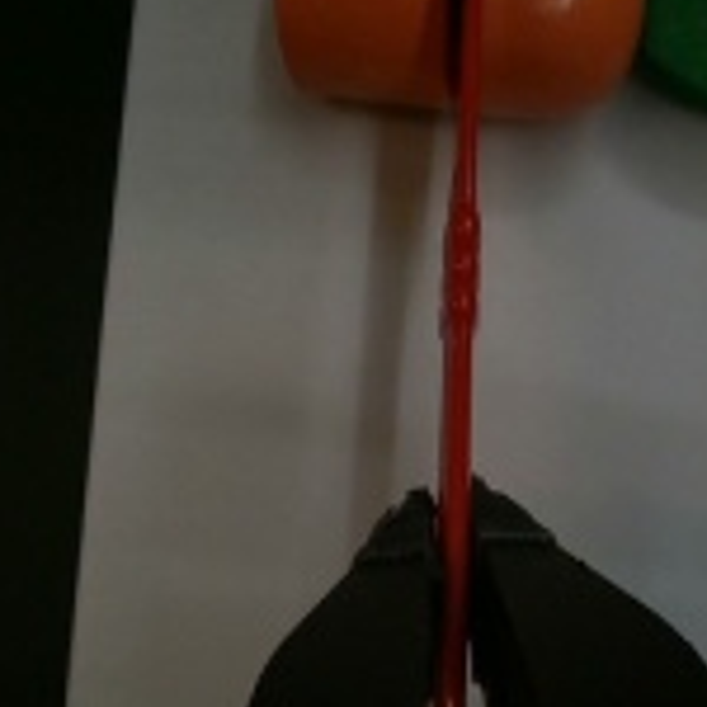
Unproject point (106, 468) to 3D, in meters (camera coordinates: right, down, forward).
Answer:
(-0.067, 0.024, 0.206)

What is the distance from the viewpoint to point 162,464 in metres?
0.203

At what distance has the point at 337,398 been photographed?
0.196 meters

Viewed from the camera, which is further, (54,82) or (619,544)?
(54,82)

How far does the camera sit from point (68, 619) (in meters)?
0.203

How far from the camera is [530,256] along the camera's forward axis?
0.192 metres

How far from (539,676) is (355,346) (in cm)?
12.3

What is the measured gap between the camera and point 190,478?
0.201 meters

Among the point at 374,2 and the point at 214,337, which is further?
the point at 214,337

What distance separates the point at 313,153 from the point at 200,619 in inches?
3.87

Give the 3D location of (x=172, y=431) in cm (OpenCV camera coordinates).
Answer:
(-4.9, 1.6, 20.3)

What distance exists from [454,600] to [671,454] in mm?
93

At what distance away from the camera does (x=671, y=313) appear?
0.602 feet

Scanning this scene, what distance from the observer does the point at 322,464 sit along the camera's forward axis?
7.66 inches

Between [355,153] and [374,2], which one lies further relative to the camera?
[355,153]

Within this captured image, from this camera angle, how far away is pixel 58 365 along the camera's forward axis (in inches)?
8.38

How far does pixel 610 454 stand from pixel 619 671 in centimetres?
11.0

